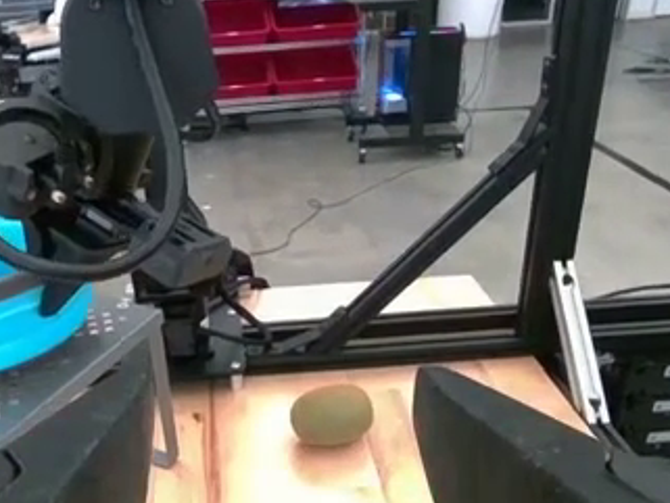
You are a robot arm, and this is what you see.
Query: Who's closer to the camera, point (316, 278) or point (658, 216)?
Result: Point (316, 278)
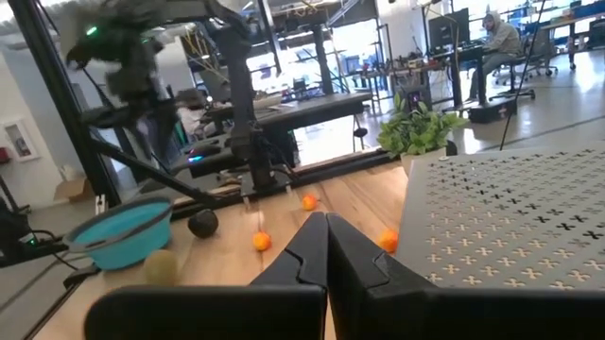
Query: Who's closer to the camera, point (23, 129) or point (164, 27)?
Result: Point (164, 27)
